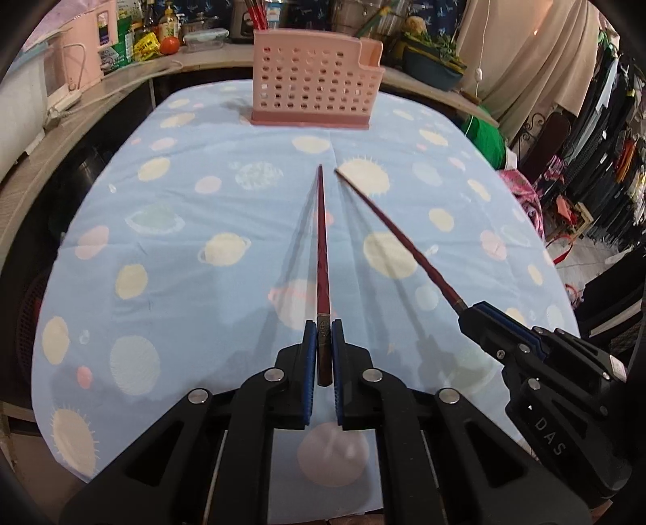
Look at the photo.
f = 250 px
### How far does the camera sit from the point at (270, 392)?
7.0 cm

### Looking at this photo, is the point at (459, 220) or the point at (455, 321) farther from where the picture was taken?
The point at (459, 220)

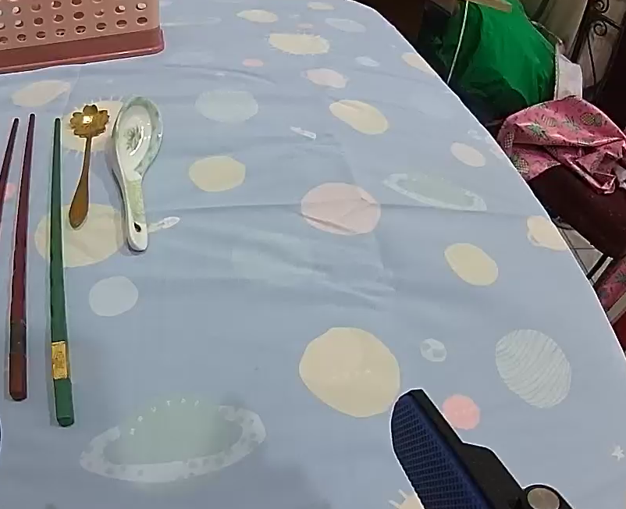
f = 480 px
### How far does the camera sit from the point at (449, 201)?
32.2 cm

### Looking at this photo, is the point at (581, 165) or the point at (302, 324) farther from where the picture was taken?
The point at (581, 165)

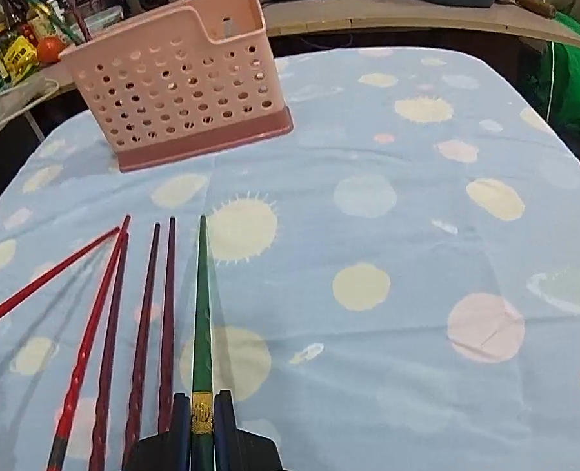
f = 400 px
### How far does the camera sit from the point at (437, 408)?
17.9 cm

### Looking at this photo, is the point at (178, 267) or the point at (502, 410) farther from where the picture was taken?
The point at (178, 267)

